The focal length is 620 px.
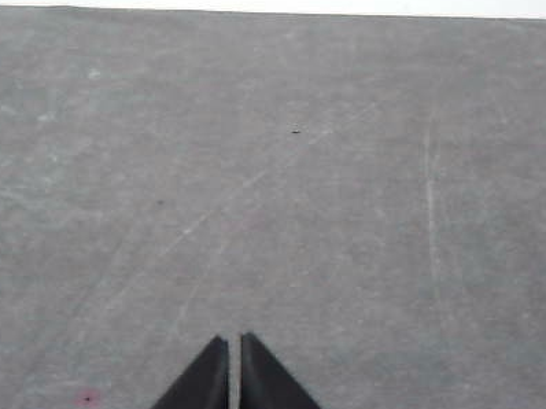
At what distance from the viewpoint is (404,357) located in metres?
0.275

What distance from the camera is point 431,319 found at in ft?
0.970

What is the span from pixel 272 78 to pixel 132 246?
0.250 meters

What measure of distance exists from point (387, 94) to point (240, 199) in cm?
20.0

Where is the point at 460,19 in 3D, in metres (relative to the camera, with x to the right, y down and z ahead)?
(0.200, -0.198, 0.683)

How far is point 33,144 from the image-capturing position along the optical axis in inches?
16.35

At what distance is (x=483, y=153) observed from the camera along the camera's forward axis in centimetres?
43.5

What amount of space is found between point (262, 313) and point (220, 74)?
29.4 centimetres

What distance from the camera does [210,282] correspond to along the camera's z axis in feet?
1.011

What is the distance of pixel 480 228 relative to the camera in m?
0.360

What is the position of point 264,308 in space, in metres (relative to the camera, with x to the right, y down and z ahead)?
(-0.004, 0.049, 0.295)

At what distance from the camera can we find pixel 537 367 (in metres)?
0.275

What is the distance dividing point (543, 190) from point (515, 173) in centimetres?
2.2

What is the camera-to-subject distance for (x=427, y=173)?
0.408 metres

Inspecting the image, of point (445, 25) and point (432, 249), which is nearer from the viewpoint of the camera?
point (432, 249)

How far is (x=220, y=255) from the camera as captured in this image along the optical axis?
0.327 meters

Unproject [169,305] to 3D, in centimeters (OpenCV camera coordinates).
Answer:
(-4.9, 4.8, 29.3)

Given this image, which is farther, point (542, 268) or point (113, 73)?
point (113, 73)

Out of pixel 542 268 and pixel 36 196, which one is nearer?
pixel 542 268

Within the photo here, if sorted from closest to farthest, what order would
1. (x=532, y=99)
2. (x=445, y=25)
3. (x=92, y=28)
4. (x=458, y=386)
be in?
1. (x=458, y=386)
2. (x=532, y=99)
3. (x=92, y=28)
4. (x=445, y=25)

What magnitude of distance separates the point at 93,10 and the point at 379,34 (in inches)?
12.09

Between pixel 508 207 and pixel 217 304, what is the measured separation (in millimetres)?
191

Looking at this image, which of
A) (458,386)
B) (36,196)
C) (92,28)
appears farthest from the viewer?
(92,28)
